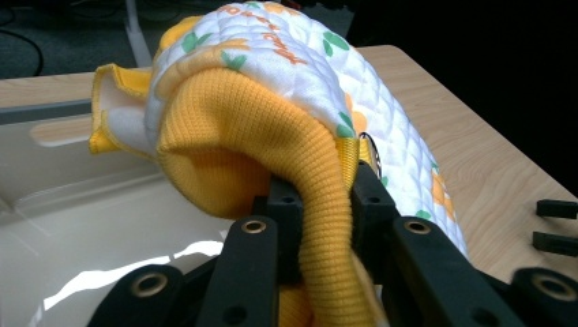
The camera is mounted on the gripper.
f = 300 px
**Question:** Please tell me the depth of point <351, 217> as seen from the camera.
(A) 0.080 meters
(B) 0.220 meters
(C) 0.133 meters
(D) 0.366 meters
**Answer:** (A) 0.080 meters

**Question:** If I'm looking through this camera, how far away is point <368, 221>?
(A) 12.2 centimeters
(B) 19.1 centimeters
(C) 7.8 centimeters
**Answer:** (C) 7.8 centimeters

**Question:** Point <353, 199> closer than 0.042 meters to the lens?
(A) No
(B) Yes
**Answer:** (A) No

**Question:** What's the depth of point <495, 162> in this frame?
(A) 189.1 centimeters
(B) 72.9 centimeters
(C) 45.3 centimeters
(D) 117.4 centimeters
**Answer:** (C) 45.3 centimeters

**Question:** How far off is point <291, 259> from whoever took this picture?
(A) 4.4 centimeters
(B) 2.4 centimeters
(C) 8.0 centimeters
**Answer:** (C) 8.0 centimeters

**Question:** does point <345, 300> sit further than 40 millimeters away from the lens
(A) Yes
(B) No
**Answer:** (A) Yes

